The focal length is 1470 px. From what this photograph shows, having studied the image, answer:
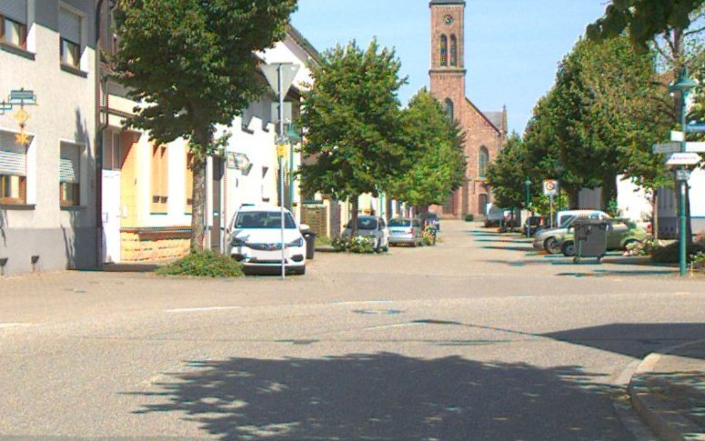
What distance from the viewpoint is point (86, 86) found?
34.8 meters

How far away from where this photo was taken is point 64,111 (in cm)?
3296

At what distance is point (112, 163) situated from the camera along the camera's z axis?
38747mm

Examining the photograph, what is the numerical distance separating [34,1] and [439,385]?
2058cm

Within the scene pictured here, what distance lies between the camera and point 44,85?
3146 cm

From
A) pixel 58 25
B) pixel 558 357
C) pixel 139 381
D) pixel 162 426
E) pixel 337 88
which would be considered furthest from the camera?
pixel 337 88

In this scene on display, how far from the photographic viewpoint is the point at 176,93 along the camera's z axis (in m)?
31.4

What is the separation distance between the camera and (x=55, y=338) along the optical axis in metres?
16.8

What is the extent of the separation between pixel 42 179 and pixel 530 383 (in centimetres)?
2032

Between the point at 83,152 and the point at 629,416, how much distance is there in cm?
2559

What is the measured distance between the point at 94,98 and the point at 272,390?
79.2ft

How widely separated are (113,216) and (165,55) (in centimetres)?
938

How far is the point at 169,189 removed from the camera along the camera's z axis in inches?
1695

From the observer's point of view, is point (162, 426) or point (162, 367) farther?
point (162, 367)

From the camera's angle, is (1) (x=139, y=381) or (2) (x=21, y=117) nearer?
(1) (x=139, y=381)

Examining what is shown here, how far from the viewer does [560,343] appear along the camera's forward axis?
16.5 metres

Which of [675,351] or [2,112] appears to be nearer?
[675,351]

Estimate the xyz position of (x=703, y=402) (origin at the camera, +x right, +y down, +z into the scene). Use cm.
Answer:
(253, 126, 1080)

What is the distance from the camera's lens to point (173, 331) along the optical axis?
17.6 m

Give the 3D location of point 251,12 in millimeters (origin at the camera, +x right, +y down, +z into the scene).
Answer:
(-2075, -4079, 30062)

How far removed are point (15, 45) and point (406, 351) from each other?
17.8 metres

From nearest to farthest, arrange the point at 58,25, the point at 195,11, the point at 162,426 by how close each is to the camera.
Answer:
the point at 162,426
the point at 195,11
the point at 58,25

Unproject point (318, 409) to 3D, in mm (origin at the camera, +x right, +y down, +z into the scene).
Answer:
(-266, 1388, 11339)
